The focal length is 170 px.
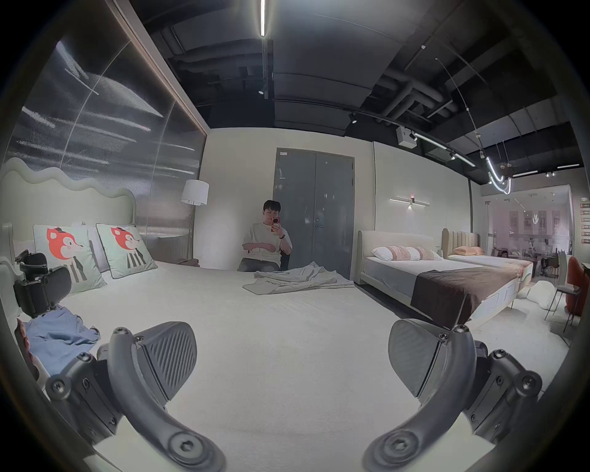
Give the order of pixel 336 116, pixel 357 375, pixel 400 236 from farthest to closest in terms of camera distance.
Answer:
pixel 400 236
pixel 336 116
pixel 357 375

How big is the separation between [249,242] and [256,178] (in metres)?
1.394

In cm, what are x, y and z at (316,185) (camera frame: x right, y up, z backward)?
(37.0, 87.7, -289.9)

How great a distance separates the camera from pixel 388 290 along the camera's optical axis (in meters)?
1.921

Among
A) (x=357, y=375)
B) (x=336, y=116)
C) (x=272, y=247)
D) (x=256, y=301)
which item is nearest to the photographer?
(x=357, y=375)

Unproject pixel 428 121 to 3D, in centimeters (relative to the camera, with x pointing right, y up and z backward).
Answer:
(316.3, 274.4, -272.0)

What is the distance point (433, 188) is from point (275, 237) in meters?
3.810

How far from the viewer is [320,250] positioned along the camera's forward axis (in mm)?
2934

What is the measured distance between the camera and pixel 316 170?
2.892 m

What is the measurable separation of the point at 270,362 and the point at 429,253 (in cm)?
329.4

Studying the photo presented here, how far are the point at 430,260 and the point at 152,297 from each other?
347.9cm

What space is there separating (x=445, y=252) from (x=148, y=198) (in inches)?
211.35

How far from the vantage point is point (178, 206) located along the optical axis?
7.136 ft

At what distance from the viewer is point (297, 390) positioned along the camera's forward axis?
26.4 centimetres

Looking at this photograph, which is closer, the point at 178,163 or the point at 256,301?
the point at 256,301

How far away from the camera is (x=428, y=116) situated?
2595 millimetres

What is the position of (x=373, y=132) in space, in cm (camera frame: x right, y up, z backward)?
(165.1, 219.6, -300.5)

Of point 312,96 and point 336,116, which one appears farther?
point 336,116

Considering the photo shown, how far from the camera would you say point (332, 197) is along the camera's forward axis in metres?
2.932

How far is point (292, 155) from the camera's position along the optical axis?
283.9cm

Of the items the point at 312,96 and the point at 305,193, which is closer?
the point at 312,96

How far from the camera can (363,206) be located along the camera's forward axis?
2986 millimetres

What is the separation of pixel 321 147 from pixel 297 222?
4.802ft
